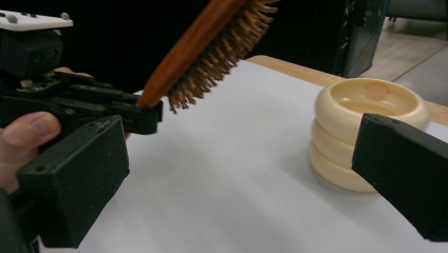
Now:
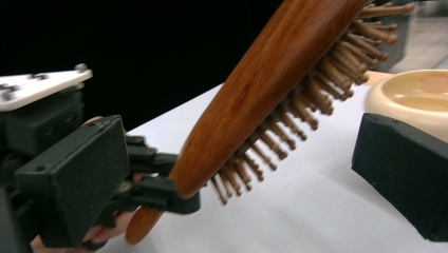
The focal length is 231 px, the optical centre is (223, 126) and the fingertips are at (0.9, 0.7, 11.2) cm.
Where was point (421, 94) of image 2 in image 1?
[364, 100]
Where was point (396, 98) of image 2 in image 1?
[342, 101]
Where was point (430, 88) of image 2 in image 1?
[372, 95]
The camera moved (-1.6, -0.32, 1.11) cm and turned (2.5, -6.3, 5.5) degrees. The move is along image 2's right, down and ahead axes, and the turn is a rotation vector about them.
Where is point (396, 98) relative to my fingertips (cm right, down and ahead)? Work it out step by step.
Match in image 1: (342, 101)
Lens distortion: small, but the shift is too small to rely on once the turn is undone
Depth by eye ≈ 23.8 cm
Right of the camera ≈ 18.1 cm
Down from the camera ≈ -2.9 cm
Offset = (right, down, depth) − fingertips = (18.1, -2.9, 23.8) − (0.9, 0.7, 11.2) = (17.2, -3.6, 12.6) cm
Between the fingers? no
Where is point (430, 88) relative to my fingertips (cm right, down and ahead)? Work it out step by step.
Match in image 1: (372, 95)
Lens distortion: small
Without the rotation = (372, 95) rotated by (-2.5, 6.3, -5.5) degrees = (406, 87)
Disparity in x = 406 − 430 = -24 px
Pixels from centre = 406 − 223 = 183 px
Depth = (focal length × move right − pixels from centre × move ahead) / disparity = (231 × (-1.6) − 183 × 1.11) / (-24) = (-369.6 − 203.13) / (-24) = -572.73 / (-24) = 23.9 cm
Right of the camera ≈ 21.7 cm
Down from the camera ≈ -4.0 cm
Offset = (right, down, depth) − fingertips = (21.7, -4.0, 23.9) − (0.9, 0.7, 11.2) = (20.8, -4.7, 12.7) cm
Between the fingers? no
